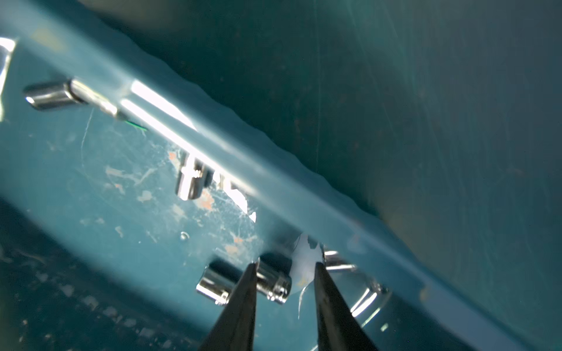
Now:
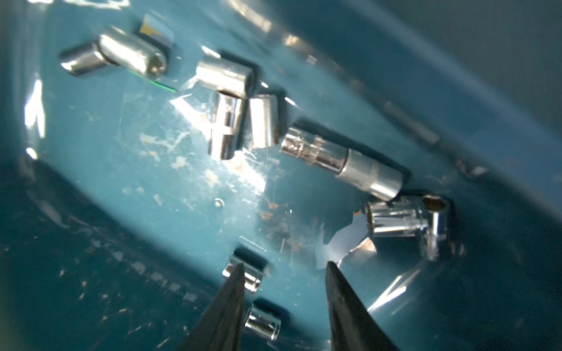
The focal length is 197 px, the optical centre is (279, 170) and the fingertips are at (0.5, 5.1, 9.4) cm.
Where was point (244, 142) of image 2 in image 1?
[211, 181]
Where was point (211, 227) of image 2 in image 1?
[174, 259]
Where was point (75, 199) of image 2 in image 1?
[23, 229]
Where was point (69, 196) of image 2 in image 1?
[15, 225]
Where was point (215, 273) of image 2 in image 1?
[177, 305]
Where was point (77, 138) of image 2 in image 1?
[34, 167]
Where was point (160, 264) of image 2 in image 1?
[116, 298]
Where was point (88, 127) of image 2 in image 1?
[47, 156]
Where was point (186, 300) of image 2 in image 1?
[142, 336]
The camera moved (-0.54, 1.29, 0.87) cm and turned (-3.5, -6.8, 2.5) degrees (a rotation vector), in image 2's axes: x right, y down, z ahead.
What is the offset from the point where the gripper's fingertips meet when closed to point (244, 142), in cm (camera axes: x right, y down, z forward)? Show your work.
In image 1: (211, 181)
Lens distortion: small, but non-square pixels can throw off triangulation
Depth by eye ≈ 9.3 cm
Right of the camera = (x − centre x) × depth ÷ focal length = (244 − 279) × 9.3 ÷ 197 = -1.7 cm
Down from the camera = (y − centre y) × depth ÷ focal length = (142 − 170) × 9.3 ÷ 197 = -1.3 cm
Offset = (right, down, depth) − fingertips = (-1.7, -1.3, 9.3) − (0.5, 5.1, 9.4) = (-2.2, -6.4, -0.1) cm
If I closed now, would that point be between the fingertips? no
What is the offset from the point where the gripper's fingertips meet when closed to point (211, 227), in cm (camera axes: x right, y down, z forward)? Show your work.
In image 1: (174, 259)
Lens distortion: small
Without the rotation = (174, 259) rotated by (3.5, 6.8, -2.5) degrees = (208, 244)
Shift in y = 244 − 227 = 17 px
Pixels from centre = 244 − 170 = 74 px
Depth = (focal length × move down − pixels from centre × move ahead) ÷ shift = (197 × 1.29 − 74 × 0.87) ÷ 17 = (254.13 − 64.38) ÷ 17 = 189.75 ÷ 17 = 11.2 cm
Right of the camera ≈ -3.9 cm
Down from the camera ≈ 3.0 cm
Offset = (right, down, depth) − fingertips = (-3.9, 3.0, 11.2) − (0.5, 5.1, 9.4) = (-4.4, -2.1, 1.8) cm
If I closed now, would that point be between the fingertips? no
